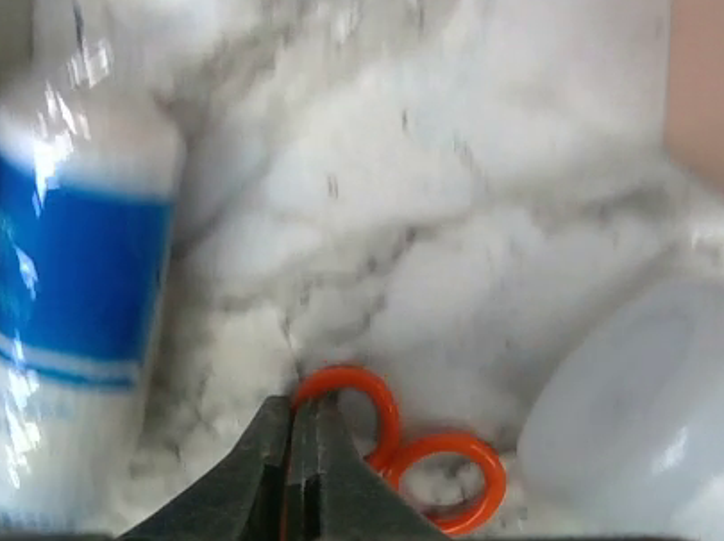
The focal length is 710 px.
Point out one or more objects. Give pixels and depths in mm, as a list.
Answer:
- white bottle (721, 463): 92 mm
- blue-and-white roll (68, 302): 113 mm

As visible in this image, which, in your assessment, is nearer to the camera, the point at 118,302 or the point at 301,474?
the point at 301,474

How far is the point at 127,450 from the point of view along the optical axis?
0.451 feet

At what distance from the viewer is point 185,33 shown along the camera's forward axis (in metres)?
0.130

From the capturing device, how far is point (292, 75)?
0.424 ft

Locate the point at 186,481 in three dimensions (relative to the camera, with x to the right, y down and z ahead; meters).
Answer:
(-0.041, 0.050, 0.161)

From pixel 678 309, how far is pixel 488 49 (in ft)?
0.173

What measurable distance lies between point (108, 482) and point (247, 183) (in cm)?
6.5

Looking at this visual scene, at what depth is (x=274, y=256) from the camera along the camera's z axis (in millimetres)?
140

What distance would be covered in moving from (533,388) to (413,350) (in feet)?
0.081

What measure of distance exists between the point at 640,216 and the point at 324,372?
6.7 centimetres

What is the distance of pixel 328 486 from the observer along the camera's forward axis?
3.61 inches

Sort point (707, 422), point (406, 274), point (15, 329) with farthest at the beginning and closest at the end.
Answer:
point (406, 274), point (15, 329), point (707, 422)

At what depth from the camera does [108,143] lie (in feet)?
0.351

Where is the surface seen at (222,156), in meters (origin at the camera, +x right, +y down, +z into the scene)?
(-0.027, -0.022, 0.136)

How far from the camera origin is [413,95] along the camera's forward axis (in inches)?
5.00

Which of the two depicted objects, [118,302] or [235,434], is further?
[235,434]

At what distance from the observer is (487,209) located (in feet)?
0.429
